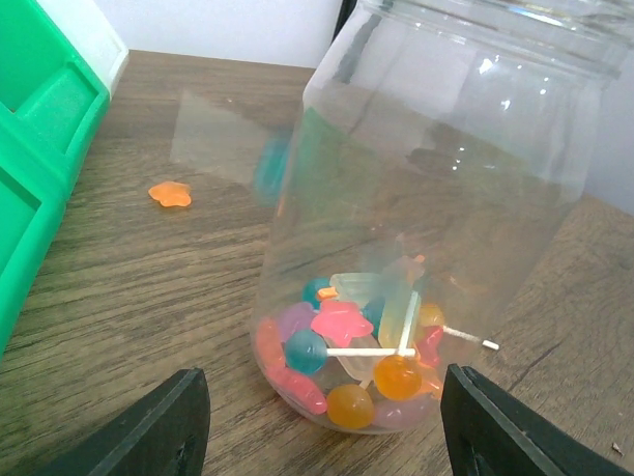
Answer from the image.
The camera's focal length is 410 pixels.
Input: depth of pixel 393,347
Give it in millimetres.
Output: 123 millimetres.
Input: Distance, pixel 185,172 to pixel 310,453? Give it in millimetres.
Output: 182 millimetres.
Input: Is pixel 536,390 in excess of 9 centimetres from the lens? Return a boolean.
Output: True
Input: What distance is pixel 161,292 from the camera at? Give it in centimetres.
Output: 15.9 centimetres.
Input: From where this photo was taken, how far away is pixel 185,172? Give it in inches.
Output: 9.7 inches.
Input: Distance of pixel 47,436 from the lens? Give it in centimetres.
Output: 10.6 centimetres.
